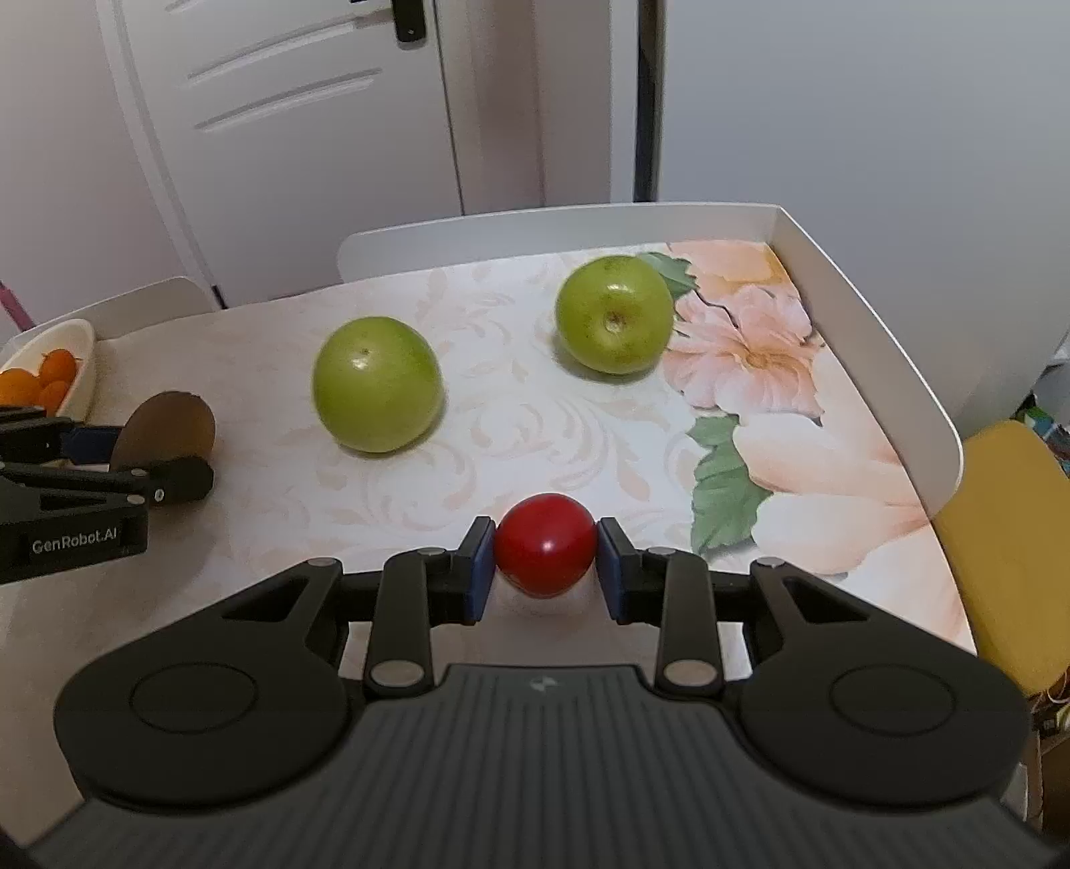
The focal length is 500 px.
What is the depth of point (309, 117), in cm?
89.5
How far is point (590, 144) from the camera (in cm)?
38.6
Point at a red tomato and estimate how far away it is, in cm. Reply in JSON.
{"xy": [548, 538], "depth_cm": 12.8}
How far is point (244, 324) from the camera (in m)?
0.273
